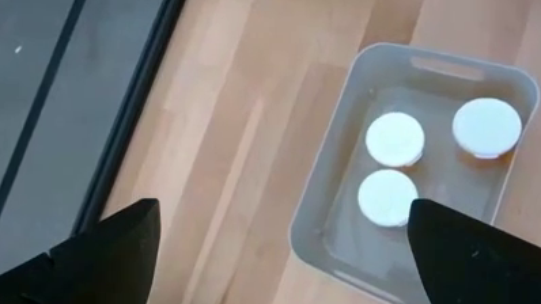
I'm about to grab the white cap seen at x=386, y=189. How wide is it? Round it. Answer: 4 centimeters
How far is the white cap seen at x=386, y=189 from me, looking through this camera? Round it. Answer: 36 centimeters
